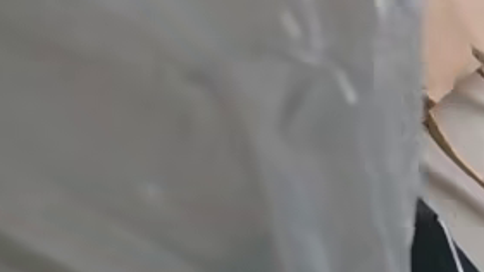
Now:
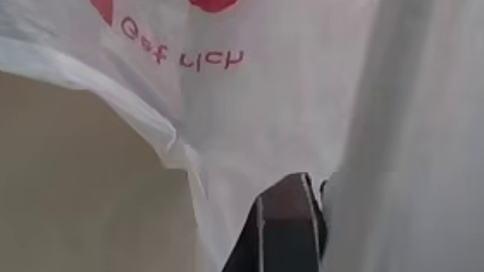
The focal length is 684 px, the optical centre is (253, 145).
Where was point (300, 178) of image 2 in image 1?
moved
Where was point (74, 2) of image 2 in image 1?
out of view
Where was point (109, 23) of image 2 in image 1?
out of view
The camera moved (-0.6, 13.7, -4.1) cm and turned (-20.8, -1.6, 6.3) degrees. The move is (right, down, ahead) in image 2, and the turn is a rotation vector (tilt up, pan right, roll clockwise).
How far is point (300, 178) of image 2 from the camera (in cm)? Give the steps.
Match in image 1: it moved, so can't triangulate
Depth by eye ≈ 8.7 cm
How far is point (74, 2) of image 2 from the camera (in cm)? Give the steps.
Match in image 1: out of view, so can't triangulate
Depth by eye ≈ 15.0 cm
